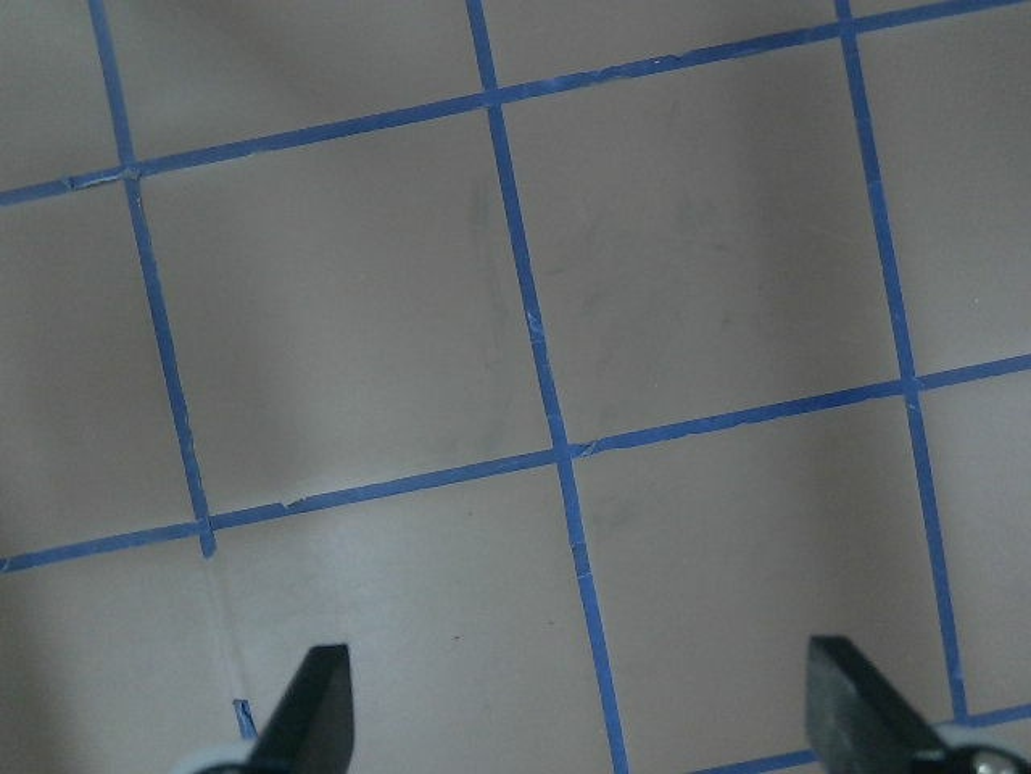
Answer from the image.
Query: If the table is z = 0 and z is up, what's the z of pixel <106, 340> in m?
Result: Roughly 0.000m.
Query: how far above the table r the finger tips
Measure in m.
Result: Roughly 0.341m.
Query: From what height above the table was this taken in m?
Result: Roughly 0.497m.
